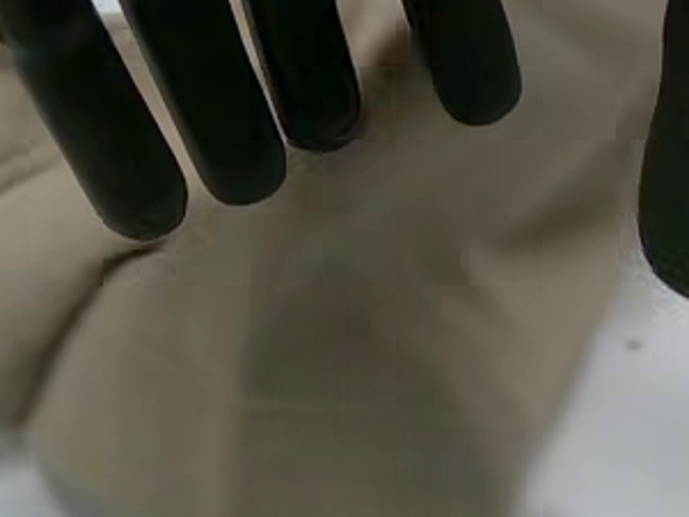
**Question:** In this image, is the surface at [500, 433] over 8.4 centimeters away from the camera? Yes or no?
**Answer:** yes

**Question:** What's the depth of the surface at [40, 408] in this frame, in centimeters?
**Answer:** 23.4 centimeters

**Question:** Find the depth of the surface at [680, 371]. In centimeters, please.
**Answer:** 19.6 centimeters

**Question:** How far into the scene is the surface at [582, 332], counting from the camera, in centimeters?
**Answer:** 20.6 centimeters

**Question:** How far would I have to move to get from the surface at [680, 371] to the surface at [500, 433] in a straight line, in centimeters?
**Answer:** 4.4 centimeters

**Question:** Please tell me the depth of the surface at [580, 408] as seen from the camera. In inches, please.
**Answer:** 7.7 inches

